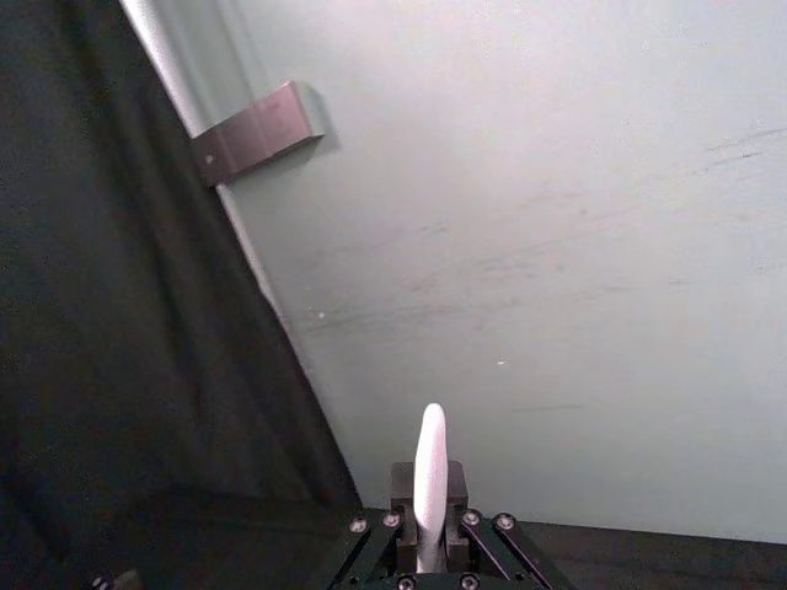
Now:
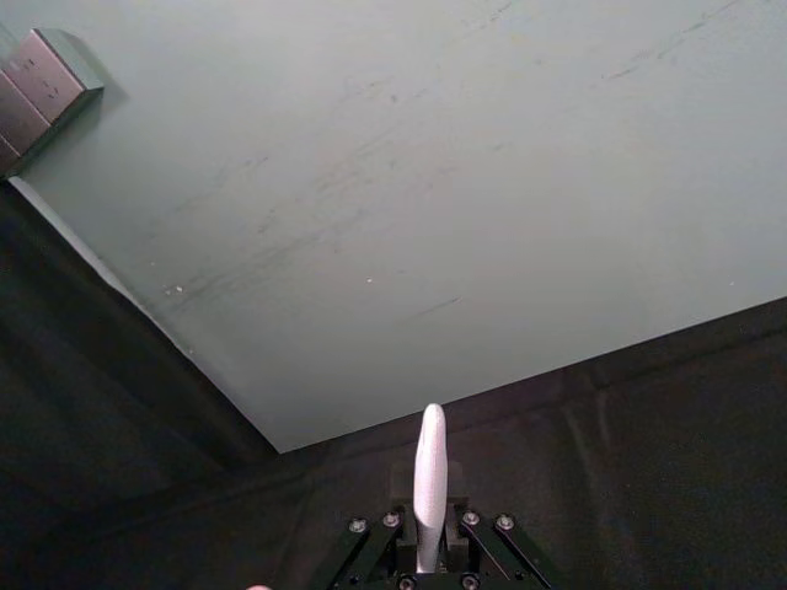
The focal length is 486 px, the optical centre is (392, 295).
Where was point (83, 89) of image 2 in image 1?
[309, 134]
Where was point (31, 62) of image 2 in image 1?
[277, 105]
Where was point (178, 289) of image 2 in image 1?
[320, 315]
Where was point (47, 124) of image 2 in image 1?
[269, 154]
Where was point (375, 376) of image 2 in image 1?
[473, 451]
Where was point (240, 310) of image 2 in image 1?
[368, 350]
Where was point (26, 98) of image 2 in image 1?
[261, 131]
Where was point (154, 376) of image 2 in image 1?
[274, 384]
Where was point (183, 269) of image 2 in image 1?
[331, 300]
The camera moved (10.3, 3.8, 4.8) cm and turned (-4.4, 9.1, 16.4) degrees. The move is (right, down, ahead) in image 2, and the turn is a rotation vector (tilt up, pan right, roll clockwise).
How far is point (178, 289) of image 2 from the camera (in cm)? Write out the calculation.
In image 1: (320, 315)
Lens distortion: small
Corrected for the turn = (320, 315) rotated by (4.4, -9.1, -16.4) degrees = (243, 310)
Disparity in x = 243 − 178 = 65 px
Pixels from centre = 243 − 392 = -149 px
Depth = (focal length × move right − pixels from centre × move ahead) ÷ disparity = (486 × 10.3 − (-149) × 4.8) ÷ 65 = (5005.8 − (-715.2)) ÷ 65 = 5721 ÷ 65 = 88.0 cm
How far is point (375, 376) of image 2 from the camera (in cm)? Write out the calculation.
In image 1: (473, 451)
Lens distortion: small
Corrected for the turn = (473, 451) rotated by (4.4, -9.1, -16.4) degrees = (429, 391)
Disparity in x = 429 − 375 = 54 px
Pixels from centre = 429 − 392 = 37 px
Depth = (focal length × move right − pixels from centre × move ahead) ÷ disparity = (486 × 10.3 − 37 × 4.8) ÷ 54 = (5005.8 − 177.6) ÷ 54 = 4828.2 ÷ 54 = 89.4 cm
